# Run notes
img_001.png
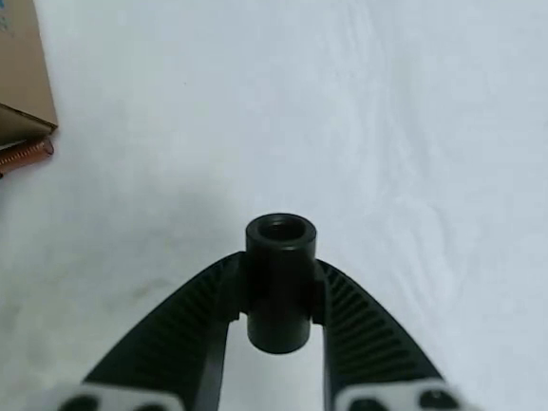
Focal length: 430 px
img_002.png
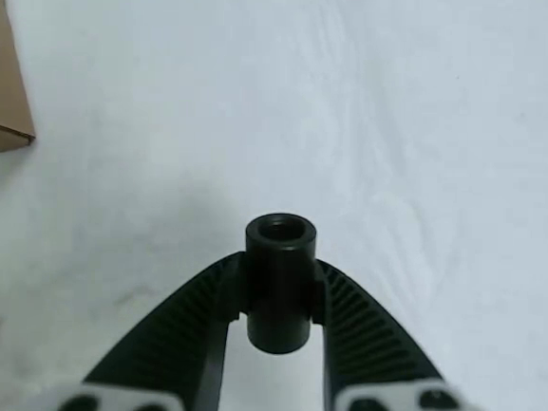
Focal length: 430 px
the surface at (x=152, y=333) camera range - 10 centimeters
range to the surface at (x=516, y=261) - 17 centimeters
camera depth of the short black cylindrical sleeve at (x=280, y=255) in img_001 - 12 centimeters
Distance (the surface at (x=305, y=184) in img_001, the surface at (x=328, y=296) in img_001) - 8 centimeters
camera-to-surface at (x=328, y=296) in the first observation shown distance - 12 centimeters
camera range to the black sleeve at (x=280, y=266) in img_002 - 12 centimeters
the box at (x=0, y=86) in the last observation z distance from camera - 18 centimeters
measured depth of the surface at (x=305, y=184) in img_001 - 19 centimeters
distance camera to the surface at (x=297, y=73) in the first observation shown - 19 centimeters
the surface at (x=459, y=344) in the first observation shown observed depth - 17 centimeters
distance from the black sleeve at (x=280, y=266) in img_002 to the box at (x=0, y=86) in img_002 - 15 centimeters
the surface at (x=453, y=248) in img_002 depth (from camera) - 18 centimeters
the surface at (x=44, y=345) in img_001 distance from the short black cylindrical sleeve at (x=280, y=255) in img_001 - 14 centimeters
